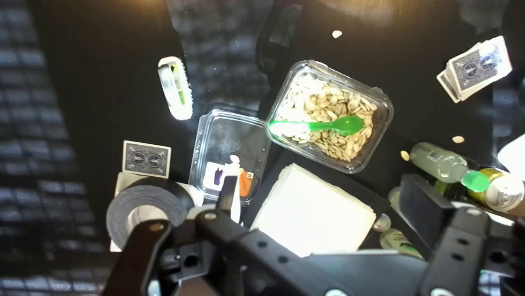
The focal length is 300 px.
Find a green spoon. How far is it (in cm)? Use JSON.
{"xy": [347, 126], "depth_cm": 49.9}
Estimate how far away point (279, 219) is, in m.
0.541
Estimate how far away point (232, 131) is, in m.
0.555
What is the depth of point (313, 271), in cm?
7.7
